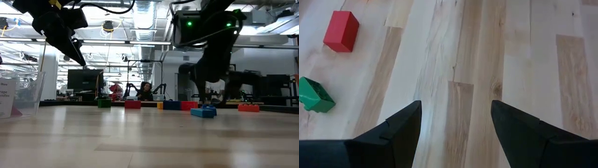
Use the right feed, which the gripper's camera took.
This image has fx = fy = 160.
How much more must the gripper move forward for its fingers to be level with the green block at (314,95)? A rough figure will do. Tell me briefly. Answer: Still 4 inches.
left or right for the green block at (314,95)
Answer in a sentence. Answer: I'd say left.
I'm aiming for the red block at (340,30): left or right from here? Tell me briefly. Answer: Confirmed: left.
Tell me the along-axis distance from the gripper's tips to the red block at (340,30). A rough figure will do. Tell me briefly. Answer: Roughly 6 inches ahead of the tips.
